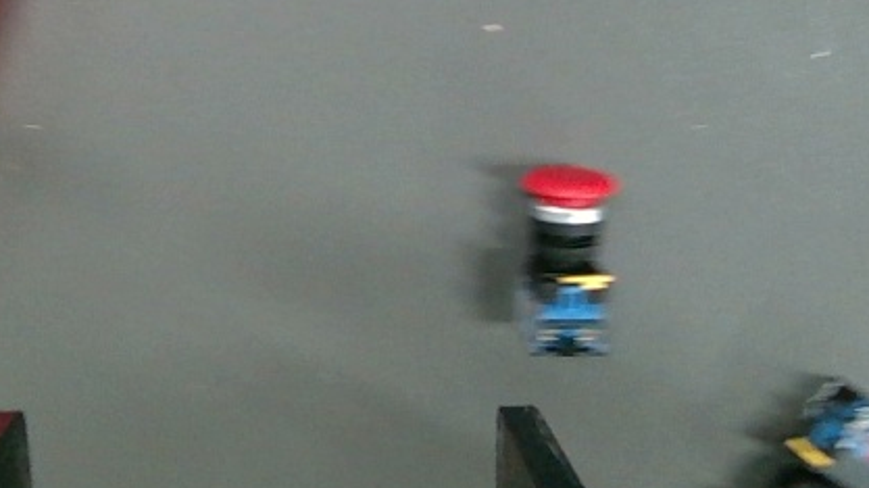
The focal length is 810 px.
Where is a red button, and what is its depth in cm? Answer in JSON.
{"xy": [557, 184], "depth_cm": 33.6}
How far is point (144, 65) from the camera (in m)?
0.36
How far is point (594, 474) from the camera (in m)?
0.40
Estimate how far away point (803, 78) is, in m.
0.35
